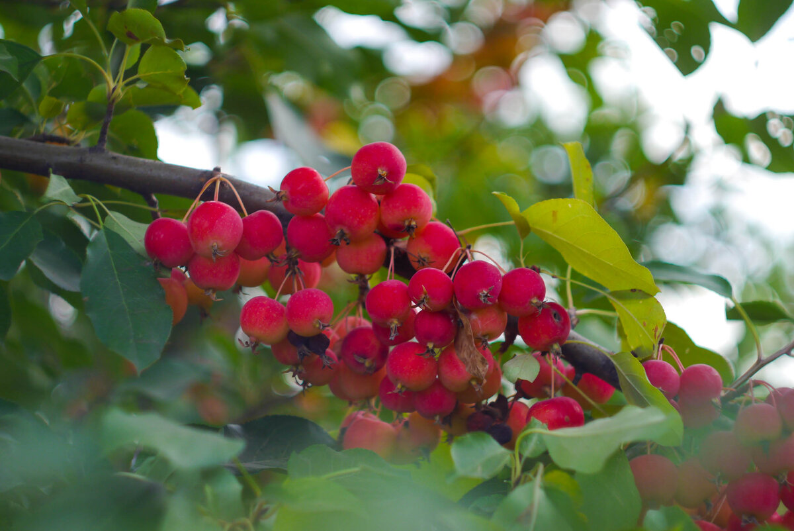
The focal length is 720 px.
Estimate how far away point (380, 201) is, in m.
0.292
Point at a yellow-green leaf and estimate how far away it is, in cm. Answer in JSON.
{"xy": [587, 243], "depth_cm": 27.8}
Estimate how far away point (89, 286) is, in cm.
27.1
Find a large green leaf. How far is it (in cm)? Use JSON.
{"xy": [609, 437], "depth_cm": 21.4}
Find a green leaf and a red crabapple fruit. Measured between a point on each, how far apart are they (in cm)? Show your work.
Green leaf: at (167, 439), depth ≈ 19.6 cm
Red crabapple fruit: at (351, 214), depth ≈ 27.7 cm
Offset in the image plane ≈ 8.1 cm
Depth offset = 27.7 - 19.6 = 8.1 cm
Straight-line distance = sqrt(offset in the image plane^2 + depth offset^2) = sqrt(8.1^2 + 8.1^2) = 11.5 cm
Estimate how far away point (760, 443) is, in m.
0.263
